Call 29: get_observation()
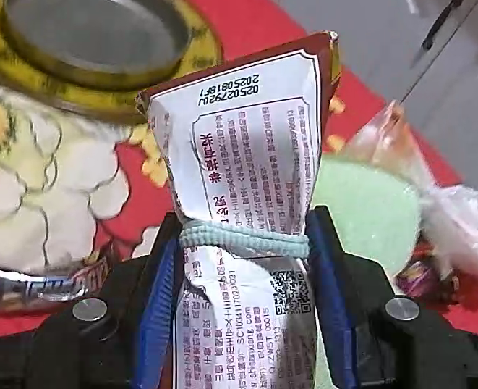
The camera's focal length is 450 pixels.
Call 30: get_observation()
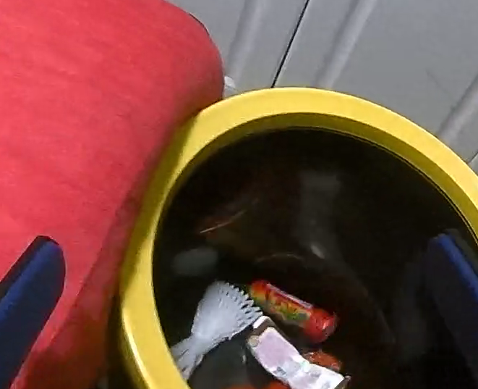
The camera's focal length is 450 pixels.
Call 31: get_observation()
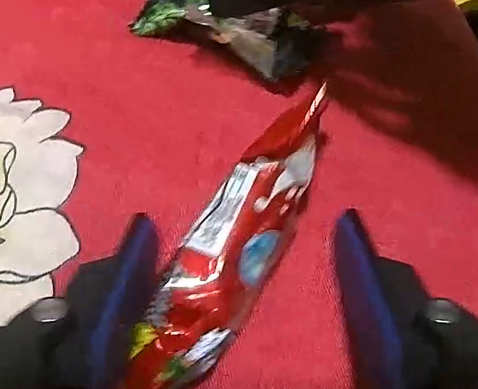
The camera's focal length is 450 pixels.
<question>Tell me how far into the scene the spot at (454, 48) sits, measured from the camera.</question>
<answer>Roughly 0.189 metres</answer>
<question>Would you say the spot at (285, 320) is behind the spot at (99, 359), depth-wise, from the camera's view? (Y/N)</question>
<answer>Y</answer>
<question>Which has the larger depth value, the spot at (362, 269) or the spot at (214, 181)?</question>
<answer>The spot at (214, 181)</answer>
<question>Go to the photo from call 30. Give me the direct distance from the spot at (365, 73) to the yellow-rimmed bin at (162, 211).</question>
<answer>Roughly 0.572 metres</answer>
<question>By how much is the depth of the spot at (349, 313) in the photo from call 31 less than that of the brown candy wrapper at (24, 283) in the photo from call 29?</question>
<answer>0.044 metres</answer>
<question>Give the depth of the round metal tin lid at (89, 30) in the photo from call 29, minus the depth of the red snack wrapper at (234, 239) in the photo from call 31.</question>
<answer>0.184 metres</answer>
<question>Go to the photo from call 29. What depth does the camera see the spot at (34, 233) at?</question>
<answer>Roughly 0.178 metres</answer>
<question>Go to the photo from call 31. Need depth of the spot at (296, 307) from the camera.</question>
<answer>Roughly 0.117 metres</answer>
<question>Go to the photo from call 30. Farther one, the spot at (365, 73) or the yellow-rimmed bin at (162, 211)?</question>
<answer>The spot at (365, 73)</answer>
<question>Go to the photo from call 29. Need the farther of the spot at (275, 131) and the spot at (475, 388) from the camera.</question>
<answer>The spot at (275, 131)</answer>
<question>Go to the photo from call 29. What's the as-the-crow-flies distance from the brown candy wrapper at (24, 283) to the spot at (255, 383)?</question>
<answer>Roughly 0.106 metres</answer>
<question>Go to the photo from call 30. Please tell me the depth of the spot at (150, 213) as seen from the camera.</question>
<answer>Roughly 0.225 metres</answer>
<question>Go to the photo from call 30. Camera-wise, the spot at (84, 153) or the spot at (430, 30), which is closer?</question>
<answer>The spot at (84, 153)</answer>
